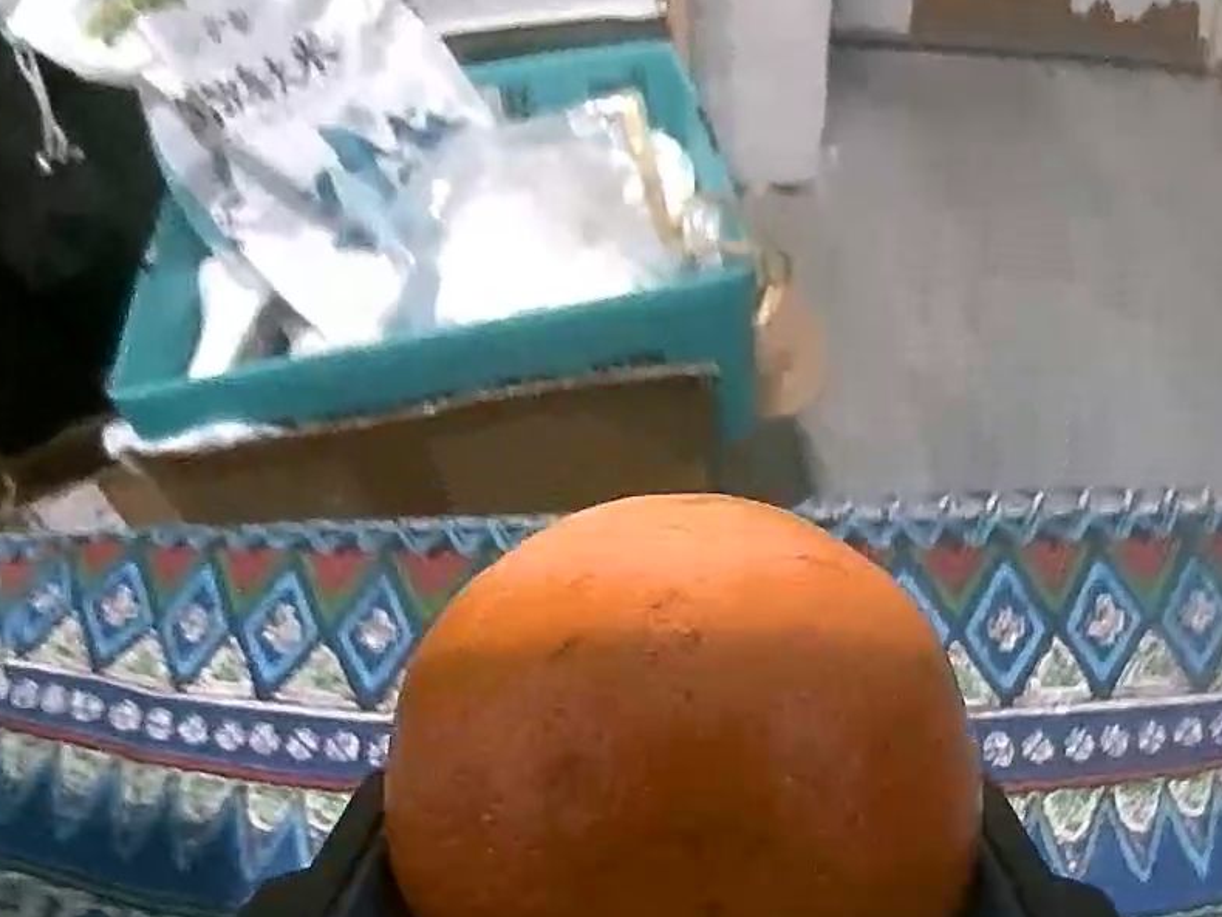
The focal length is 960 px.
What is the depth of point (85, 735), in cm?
29.0
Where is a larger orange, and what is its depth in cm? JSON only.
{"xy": [681, 787], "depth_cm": 8.6}
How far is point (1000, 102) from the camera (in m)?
1.298
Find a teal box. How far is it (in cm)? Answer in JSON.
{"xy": [698, 319], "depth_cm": 47.4}
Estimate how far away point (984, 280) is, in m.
1.027
